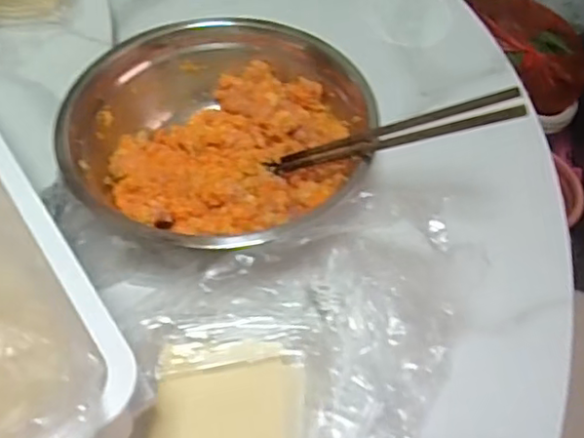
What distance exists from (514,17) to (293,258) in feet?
3.499

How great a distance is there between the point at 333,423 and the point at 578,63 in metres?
1.131

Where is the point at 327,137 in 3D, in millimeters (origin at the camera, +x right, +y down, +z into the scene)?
(29, -68, 517)

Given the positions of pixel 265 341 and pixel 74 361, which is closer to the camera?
pixel 74 361

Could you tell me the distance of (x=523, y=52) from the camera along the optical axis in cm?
127.9

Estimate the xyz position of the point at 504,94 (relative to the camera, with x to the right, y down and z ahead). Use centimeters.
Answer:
(14.5, -8.5, 41.4)

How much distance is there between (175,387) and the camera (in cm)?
42.5

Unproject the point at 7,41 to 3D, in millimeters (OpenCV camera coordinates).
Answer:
(-251, -159, 587)

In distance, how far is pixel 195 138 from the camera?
538 millimetres

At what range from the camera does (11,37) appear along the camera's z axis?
1.935ft

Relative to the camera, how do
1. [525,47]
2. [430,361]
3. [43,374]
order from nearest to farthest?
1. [43,374]
2. [430,361]
3. [525,47]

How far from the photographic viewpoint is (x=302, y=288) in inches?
18.50

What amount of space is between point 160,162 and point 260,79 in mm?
116

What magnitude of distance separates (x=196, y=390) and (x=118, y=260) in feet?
0.386

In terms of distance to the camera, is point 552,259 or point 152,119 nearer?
point 552,259

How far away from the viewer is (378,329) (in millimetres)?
434

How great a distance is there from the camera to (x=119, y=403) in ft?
1.035

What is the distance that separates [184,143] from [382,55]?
9.04 inches

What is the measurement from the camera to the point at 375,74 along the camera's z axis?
61.4 centimetres

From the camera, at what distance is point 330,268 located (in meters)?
0.481

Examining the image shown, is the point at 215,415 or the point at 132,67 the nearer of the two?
the point at 215,415

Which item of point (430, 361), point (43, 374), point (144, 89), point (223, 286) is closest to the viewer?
point (43, 374)

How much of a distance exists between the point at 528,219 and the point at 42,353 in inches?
14.03
